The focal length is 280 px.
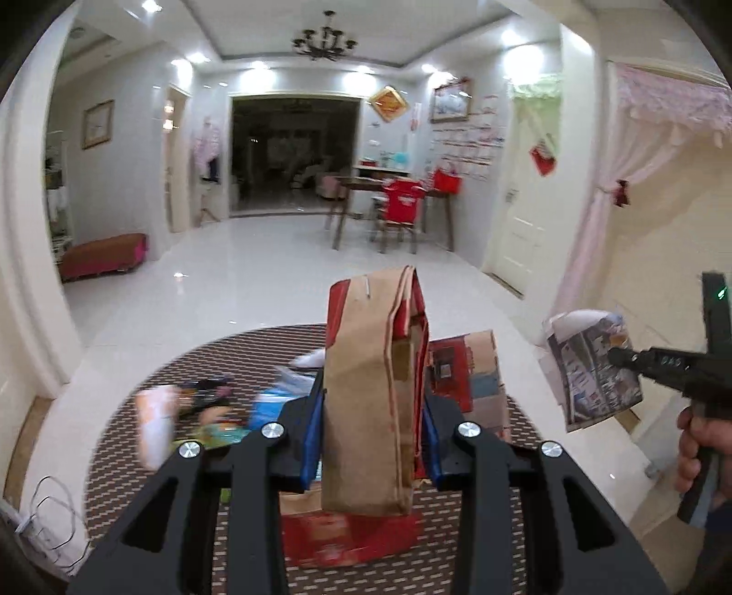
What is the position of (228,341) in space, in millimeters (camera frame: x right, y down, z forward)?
(-227, 58, 417)

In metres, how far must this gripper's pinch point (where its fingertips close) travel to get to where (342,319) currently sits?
0.037

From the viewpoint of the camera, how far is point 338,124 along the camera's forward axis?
4.442m

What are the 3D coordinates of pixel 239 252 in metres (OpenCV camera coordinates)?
(-1.369, -0.566, 2.748)

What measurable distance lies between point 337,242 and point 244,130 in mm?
3276

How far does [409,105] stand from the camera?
3.791 meters

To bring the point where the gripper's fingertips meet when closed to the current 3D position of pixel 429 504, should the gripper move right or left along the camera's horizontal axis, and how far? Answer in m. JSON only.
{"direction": "right", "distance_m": 0.060}

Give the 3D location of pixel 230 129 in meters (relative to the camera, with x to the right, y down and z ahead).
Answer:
(-2.130, -2.717, 3.337)

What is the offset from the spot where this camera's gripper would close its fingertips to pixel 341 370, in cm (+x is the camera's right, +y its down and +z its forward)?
(-0.9, -1.2, -3.3)

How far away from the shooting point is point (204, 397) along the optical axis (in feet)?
0.960

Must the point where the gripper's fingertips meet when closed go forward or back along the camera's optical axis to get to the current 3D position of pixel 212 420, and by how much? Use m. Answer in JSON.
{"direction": "forward", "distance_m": 0.126}

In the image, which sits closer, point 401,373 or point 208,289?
point 401,373

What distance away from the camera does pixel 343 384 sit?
9.5 centimetres

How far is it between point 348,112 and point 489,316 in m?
4.293

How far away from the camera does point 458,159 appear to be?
3005 mm

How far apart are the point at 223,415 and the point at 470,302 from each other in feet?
7.203

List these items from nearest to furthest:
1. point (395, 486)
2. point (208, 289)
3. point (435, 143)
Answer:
point (395, 486)
point (208, 289)
point (435, 143)

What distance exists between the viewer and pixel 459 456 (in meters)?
0.068

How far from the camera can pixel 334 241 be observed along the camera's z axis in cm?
296.2

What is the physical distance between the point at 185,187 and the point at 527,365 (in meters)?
4.379

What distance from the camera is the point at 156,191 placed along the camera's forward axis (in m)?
2.253

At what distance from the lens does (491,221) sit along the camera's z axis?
2633 millimetres

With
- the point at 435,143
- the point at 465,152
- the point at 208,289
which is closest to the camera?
the point at 208,289

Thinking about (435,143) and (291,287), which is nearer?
(291,287)

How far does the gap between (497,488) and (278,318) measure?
1827mm

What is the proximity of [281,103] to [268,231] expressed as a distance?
2522mm

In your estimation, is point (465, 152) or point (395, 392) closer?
point (395, 392)
